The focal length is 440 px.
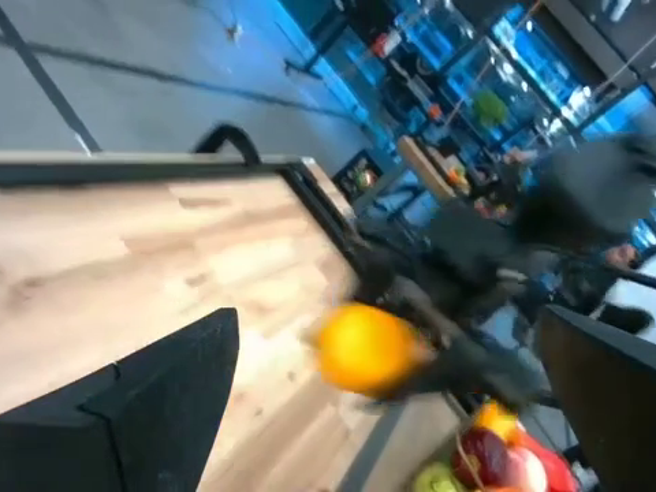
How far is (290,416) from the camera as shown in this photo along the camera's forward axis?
1.620 ft

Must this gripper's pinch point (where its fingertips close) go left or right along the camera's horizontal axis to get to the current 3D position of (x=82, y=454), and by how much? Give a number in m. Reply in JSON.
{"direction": "left", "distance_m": 0.045}

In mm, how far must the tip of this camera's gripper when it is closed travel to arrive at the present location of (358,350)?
180

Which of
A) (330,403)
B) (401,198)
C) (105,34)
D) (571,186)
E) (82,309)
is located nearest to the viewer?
(571,186)

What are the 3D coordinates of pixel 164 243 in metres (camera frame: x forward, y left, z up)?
(0.527, 0.191, 0.002)

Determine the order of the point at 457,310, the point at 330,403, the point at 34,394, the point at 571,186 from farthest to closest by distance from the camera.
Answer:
the point at 330,403
the point at 34,394
the point at 457,310
the point at 571,186

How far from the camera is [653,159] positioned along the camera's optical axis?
10.37 inches

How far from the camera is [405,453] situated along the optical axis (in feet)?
1.962

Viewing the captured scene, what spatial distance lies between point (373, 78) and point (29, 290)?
15.865 feet

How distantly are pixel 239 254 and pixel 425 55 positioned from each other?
4.458 m

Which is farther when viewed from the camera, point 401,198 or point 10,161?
point 401,198

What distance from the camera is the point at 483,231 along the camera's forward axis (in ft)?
0.929

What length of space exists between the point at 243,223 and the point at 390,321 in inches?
16.45

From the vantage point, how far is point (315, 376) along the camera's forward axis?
56.7 cm

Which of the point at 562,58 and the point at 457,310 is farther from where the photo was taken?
the point at 562,58

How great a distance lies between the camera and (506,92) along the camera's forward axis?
4455 millimetres

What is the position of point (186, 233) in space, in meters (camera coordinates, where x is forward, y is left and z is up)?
(0.567, 0.178, 0.016)

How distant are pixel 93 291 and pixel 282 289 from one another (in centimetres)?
26.7

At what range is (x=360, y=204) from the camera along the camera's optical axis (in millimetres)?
2447

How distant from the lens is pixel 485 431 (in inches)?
20.95

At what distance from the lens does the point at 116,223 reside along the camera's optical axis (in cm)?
49.5

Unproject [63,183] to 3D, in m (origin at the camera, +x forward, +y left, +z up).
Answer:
(0.474, 0.276, 0.065)

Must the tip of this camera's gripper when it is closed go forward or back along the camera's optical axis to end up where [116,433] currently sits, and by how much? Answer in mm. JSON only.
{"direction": "back", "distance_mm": 47}

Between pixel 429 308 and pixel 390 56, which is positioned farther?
pixel 390 56

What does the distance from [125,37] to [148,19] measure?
19.23 inches

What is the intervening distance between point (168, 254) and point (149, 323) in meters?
0.102

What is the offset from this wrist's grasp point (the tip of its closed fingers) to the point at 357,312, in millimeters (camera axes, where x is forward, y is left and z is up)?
(193, -5, -25)
